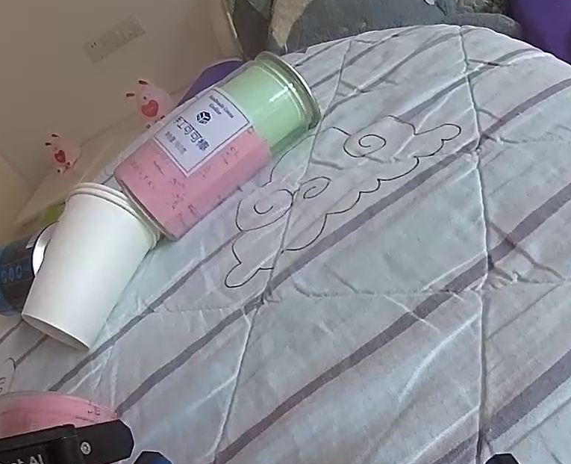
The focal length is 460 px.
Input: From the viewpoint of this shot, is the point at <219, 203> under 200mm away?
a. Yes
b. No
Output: b
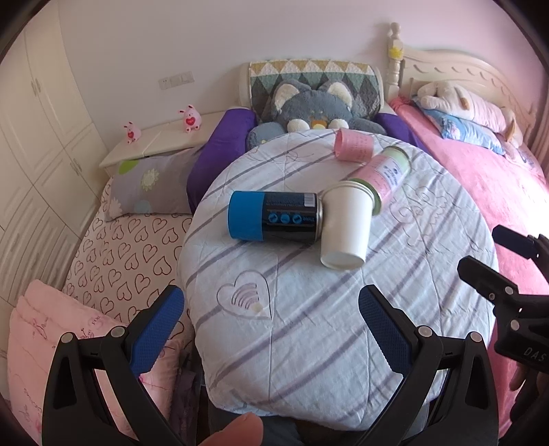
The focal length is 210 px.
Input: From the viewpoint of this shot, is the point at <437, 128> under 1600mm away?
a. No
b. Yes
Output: b
